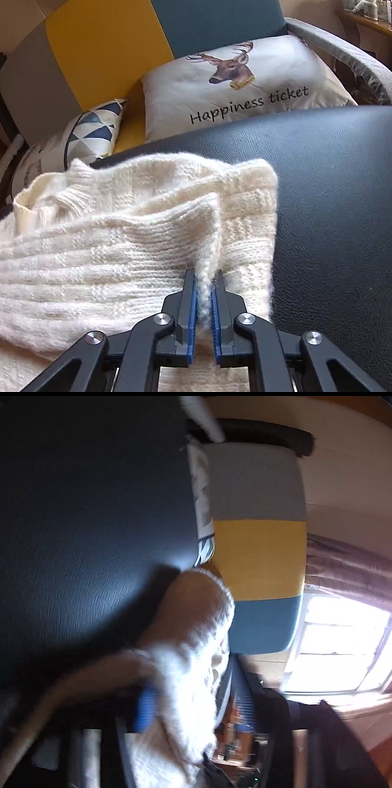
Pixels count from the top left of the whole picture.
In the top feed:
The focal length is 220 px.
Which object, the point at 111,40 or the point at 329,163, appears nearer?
the point at 329,163

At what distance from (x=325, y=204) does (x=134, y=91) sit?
702 mm

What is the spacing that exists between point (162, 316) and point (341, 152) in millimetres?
189

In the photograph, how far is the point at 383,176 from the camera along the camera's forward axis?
0.136 metres

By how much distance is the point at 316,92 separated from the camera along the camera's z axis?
15.95 inches

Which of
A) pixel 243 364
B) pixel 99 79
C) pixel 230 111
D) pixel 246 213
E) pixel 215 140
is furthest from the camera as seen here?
pixel 99 79

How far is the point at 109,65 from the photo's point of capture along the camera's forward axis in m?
0.598

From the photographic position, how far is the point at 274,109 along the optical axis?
43.9 centimetres

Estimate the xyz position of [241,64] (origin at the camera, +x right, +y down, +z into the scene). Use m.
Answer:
(0.102, -0.312, 0.447)

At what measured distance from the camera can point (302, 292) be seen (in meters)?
0.116

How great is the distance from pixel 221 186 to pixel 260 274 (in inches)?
2.25

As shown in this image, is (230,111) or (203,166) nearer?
(203,166)

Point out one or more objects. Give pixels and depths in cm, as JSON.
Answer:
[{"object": "sofa", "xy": [107, 38], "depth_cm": 53.2}, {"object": "deer cushion", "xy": [244, 81], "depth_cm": 43.9}, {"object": "white knitted sweater", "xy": [93, 259], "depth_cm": 14.0}]

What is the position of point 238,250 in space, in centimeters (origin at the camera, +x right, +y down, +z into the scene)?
(2.3, 2.9, 11.5)

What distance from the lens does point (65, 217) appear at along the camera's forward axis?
17.6cm

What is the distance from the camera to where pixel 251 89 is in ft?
1.429

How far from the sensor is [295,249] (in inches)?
5.25

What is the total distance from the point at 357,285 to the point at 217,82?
476 millimetres
